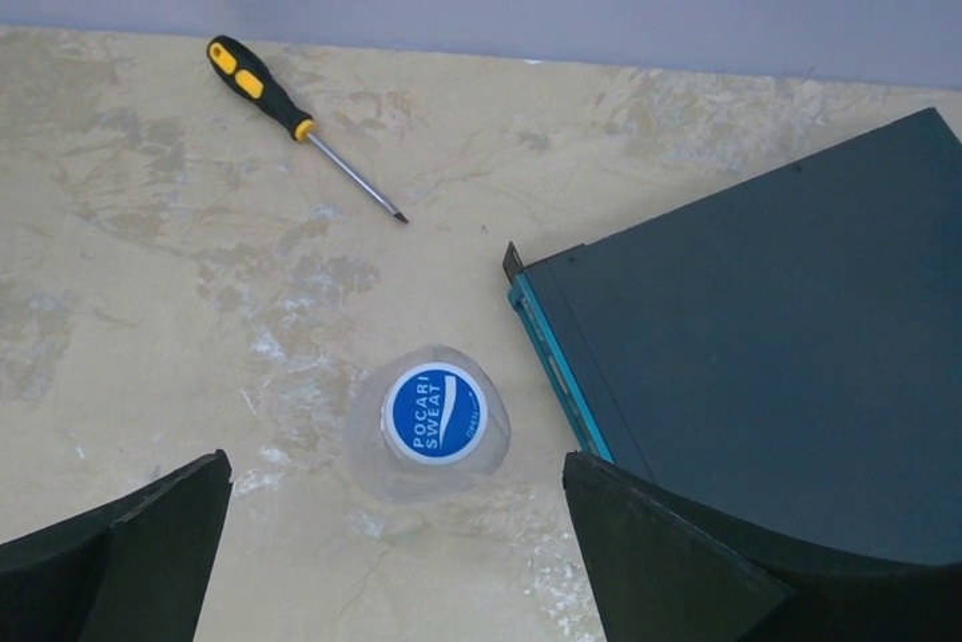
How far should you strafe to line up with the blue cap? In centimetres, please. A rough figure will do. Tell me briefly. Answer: For the blue cap: 1 cm right.
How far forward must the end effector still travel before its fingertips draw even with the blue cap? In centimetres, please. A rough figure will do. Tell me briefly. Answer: 2 cm or so.
